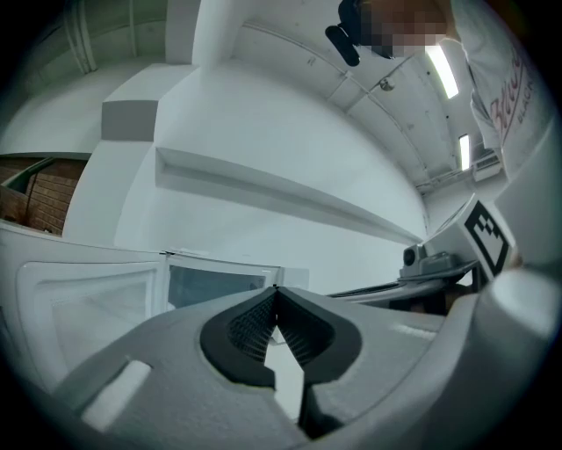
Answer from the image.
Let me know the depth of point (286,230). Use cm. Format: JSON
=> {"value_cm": 86.1}
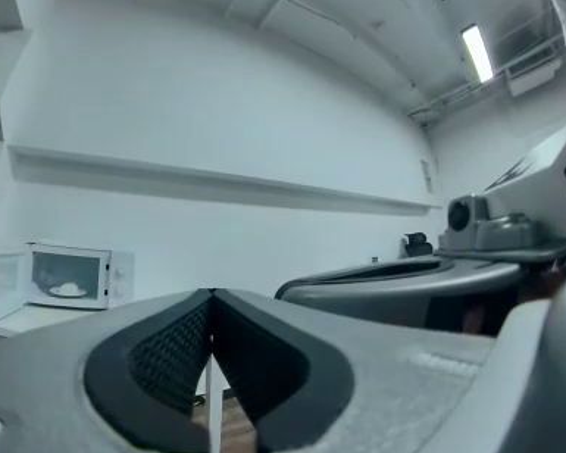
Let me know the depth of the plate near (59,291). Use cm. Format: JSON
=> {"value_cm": 59.9}
